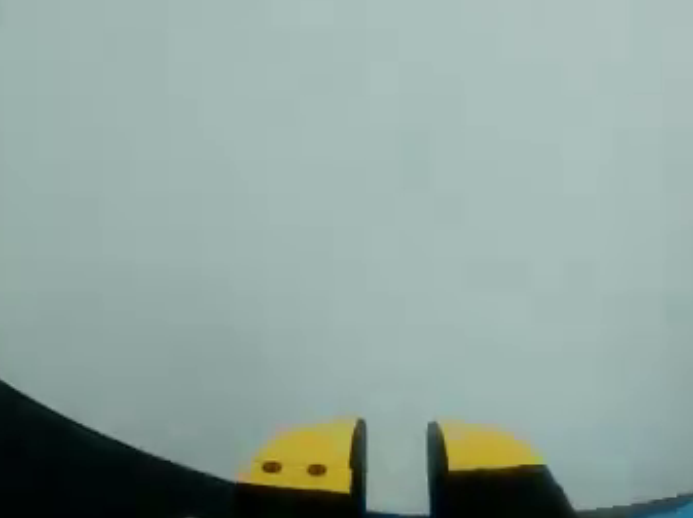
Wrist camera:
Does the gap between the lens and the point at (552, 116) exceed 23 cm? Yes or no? Yes
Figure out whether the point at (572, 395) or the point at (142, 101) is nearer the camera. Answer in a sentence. The closer one is the point at (142, 101).
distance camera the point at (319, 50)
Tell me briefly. Depth: 33.4 cm.
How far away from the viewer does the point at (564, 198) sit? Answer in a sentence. Its depth is about 37.4 cm.
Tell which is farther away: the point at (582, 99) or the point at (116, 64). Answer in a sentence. The point at (582, 99) lies farther out.
